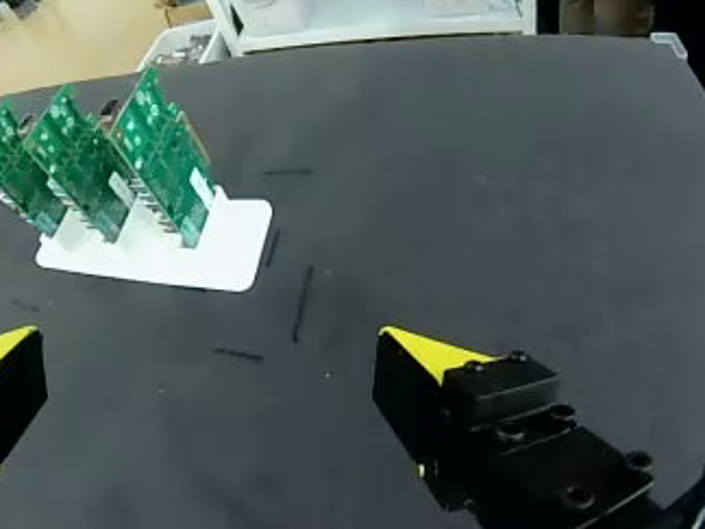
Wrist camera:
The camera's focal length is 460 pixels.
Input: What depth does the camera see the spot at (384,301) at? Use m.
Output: 0.303 meters
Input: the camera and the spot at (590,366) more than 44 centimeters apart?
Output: No
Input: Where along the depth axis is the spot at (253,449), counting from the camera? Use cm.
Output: 26.2 centimeters
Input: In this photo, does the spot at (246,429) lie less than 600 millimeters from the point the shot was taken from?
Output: Yes
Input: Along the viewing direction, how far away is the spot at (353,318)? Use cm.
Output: 30.1 centimeters
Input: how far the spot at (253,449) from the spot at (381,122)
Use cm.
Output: 27.9 centimeters
